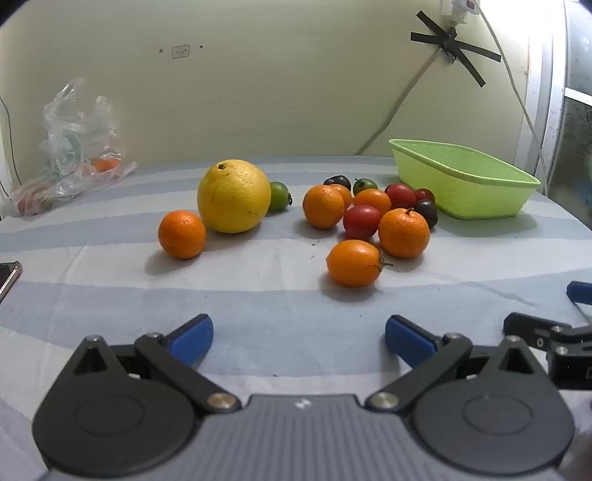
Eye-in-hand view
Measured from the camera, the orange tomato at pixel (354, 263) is 17.3 cm away.
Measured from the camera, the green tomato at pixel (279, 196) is 26.3 cm away.
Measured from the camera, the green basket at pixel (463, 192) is 24.0 cm away.
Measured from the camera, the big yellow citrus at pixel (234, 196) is 21.2 cm away.
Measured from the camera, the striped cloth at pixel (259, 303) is 17.3 cm away.
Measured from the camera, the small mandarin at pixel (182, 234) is 19.3 cm away.
